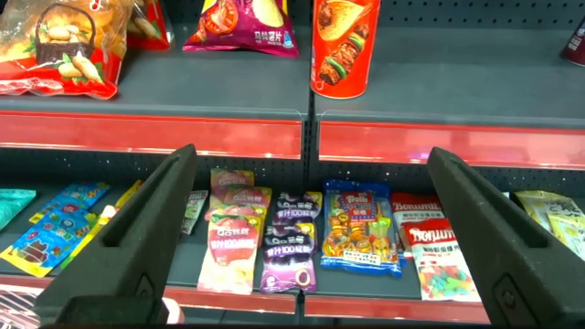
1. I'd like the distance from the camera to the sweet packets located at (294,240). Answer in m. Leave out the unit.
0.647
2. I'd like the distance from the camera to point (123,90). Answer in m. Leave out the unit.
0.348
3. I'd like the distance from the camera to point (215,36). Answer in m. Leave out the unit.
0.422
